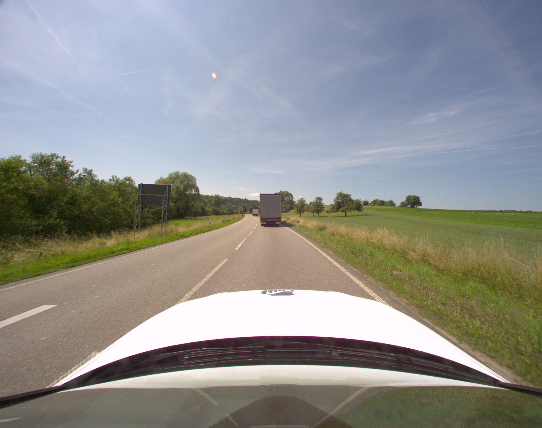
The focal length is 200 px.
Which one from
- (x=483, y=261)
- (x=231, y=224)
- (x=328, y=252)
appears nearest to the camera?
(x=483, y=261)

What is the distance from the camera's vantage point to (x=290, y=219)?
3315cm

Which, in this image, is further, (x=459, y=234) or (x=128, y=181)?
(x=128, y=181)

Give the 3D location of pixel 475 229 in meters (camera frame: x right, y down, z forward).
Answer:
(19.44, 1.61, 19.67)

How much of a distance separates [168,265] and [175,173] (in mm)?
63394

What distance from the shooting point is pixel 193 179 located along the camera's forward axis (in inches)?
2593

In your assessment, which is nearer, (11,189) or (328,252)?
(328,252)

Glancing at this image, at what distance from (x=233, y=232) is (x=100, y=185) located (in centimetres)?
1406

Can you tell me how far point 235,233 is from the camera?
16.8 meters

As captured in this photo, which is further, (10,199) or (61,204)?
(61,204)

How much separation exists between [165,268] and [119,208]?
2107 centimetres

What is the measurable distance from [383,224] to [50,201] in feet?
109

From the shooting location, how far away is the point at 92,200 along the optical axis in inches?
639

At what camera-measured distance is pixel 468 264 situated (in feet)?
14.4

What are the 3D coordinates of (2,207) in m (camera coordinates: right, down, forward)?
(-14.35, -0.26, 10.69)

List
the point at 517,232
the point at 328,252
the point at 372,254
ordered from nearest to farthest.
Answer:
the point at 372,254, the point at 328,252, the point at 517,232

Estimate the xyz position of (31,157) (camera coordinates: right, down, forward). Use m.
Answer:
(-17.72, -3.97, 14.75)

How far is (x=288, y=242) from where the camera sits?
10.6 meters

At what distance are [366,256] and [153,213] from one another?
34.8m

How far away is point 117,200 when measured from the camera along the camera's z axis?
17621mm

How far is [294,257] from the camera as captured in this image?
281 inches

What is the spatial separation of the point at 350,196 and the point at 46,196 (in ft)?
195

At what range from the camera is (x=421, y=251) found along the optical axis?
16.6 ft
